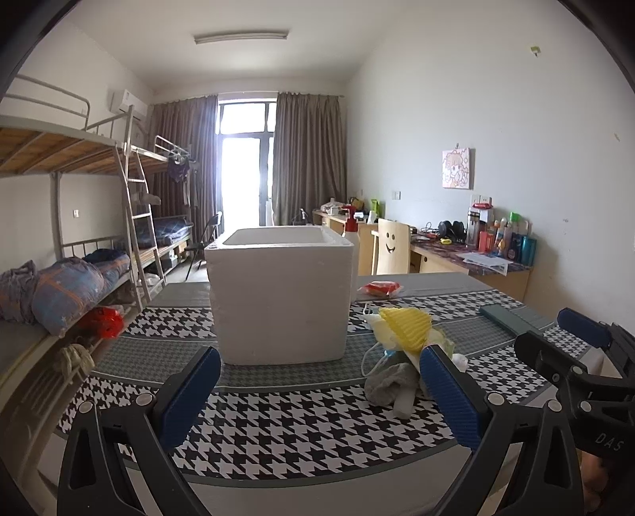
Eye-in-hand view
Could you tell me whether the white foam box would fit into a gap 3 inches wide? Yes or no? No
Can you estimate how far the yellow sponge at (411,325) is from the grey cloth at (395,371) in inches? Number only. 2.4
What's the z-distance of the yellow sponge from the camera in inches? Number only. 11.5
